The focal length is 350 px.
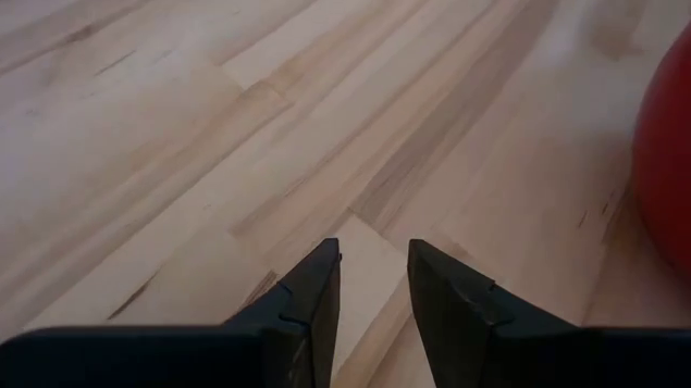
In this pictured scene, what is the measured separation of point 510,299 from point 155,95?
0.205 meters

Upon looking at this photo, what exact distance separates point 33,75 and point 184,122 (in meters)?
0.083

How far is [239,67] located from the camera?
0.215m

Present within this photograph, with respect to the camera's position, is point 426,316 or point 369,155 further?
point 369,155

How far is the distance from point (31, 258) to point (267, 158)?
0.373 ft

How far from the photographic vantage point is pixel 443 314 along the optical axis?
79 mm

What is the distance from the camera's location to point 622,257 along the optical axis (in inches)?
8.24

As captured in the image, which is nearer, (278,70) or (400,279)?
(400,279)

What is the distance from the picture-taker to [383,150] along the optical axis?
210mm

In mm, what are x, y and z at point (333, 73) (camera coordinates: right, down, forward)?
(-8, -78, 227)

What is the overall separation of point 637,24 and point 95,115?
1.418ft

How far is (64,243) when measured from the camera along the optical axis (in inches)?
6.25

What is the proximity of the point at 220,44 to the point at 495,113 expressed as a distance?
0.185 meters

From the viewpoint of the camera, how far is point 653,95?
0.186 meters

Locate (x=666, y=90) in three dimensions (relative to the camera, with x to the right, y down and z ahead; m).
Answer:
(0.161, -0.052, 0.174)

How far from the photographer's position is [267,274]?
0.169 metres

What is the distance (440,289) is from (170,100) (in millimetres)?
184

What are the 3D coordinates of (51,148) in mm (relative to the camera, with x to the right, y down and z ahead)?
(-147, -23, 175)

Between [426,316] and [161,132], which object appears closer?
[426,316]

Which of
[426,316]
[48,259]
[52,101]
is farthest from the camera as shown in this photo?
[52,101]

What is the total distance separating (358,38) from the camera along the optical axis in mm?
244

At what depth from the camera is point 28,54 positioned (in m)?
0.194

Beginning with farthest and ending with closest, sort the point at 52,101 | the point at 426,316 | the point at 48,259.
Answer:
the point at 52,101, the point at 48,259, the point at 426,316
